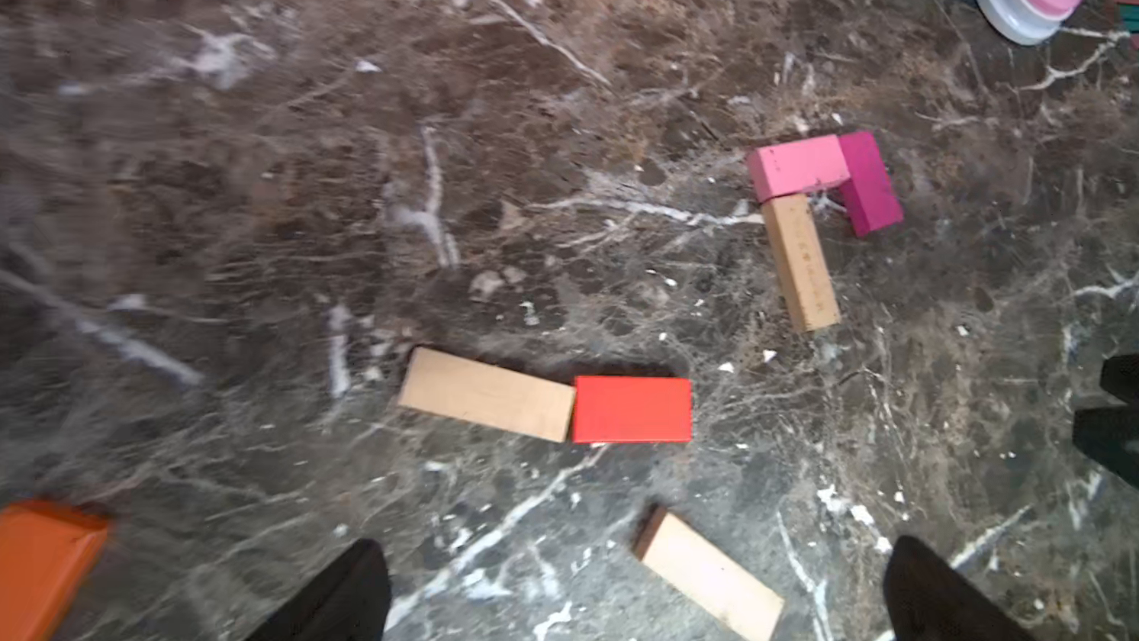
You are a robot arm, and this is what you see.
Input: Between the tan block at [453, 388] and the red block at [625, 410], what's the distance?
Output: 3.2 in
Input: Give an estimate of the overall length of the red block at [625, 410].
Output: 2.3 in
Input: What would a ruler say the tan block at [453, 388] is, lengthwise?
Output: 3.0 in
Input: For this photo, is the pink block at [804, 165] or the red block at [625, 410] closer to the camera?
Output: the red block
